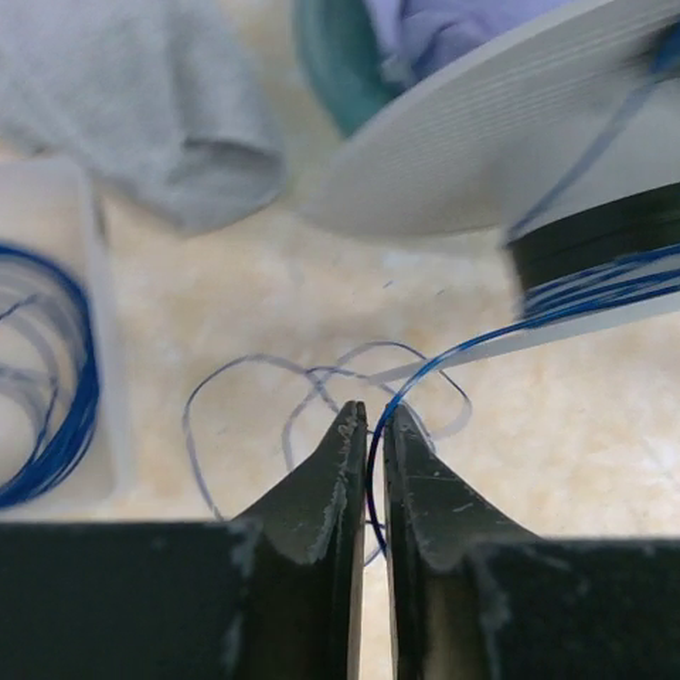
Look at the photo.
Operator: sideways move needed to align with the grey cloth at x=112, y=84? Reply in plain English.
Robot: Close to 14.5 cm left.
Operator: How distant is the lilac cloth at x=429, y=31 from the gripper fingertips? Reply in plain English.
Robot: 29.3 cm, roughly.
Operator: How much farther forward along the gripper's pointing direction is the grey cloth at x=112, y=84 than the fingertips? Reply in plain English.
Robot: Roughly 24.0 cm ahead of the tips.
